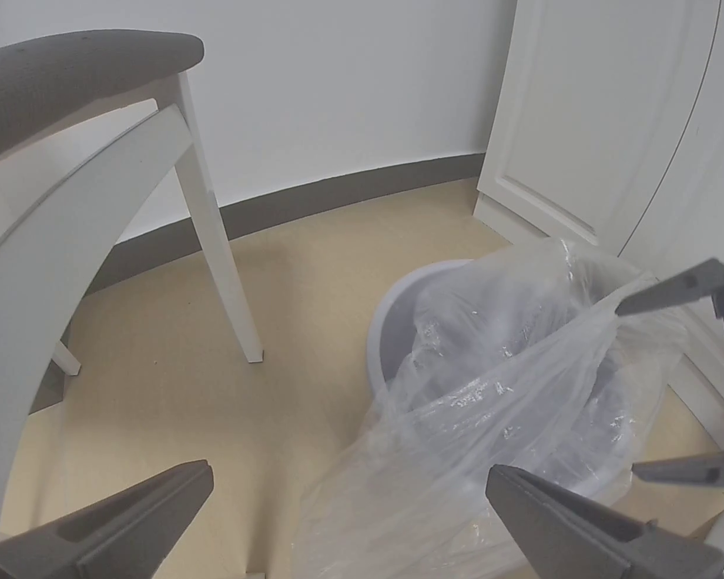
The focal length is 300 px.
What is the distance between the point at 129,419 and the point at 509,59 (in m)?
1.01

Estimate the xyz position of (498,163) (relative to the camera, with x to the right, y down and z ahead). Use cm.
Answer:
(33.8, -31.6, 70.5)

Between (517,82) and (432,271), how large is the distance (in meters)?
0.60

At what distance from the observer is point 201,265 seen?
0.64 m

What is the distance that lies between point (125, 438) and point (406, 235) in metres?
0.72

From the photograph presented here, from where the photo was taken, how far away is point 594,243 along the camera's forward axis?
555 millimetres

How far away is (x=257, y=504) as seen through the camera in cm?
31.7

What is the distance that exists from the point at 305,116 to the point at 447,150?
0.50m

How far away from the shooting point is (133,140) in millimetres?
150

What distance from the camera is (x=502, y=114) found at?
2.104ft

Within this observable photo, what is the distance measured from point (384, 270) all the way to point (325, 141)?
350 mm

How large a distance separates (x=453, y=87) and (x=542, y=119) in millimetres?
340

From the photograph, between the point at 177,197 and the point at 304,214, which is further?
the point at 304,214

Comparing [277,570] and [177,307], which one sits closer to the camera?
[277,570]

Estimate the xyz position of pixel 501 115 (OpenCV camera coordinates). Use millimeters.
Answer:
(328, -413, 642)

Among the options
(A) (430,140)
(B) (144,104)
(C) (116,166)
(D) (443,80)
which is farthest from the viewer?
(A) (430,140)

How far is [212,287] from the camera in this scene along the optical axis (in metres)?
0.60

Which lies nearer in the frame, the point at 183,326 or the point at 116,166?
the point at 116,166

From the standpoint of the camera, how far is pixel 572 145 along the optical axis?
1.736 feet

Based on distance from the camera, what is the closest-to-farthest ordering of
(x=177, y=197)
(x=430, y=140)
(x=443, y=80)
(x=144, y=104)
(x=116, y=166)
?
(x=116, y=166), (x=144, y=104), (x=177, y=197), (x=443, y=80), (x=430, y=140)

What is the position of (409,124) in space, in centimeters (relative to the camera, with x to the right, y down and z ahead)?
(13.4, -46.2, 80.4)

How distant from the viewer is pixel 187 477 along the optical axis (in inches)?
2.78

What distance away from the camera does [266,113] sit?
594 millimetres
